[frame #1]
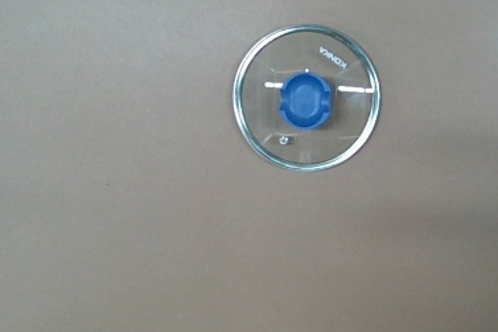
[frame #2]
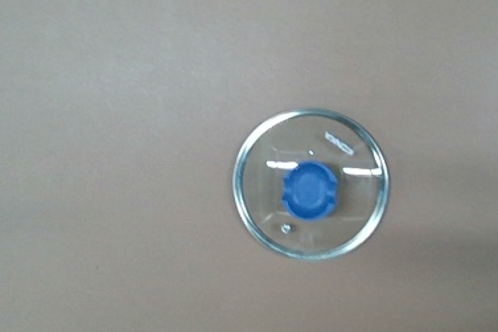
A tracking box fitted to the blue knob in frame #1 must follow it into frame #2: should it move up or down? down
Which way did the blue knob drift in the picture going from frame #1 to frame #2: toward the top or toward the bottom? toward the bottom
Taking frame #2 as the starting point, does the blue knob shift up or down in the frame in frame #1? up
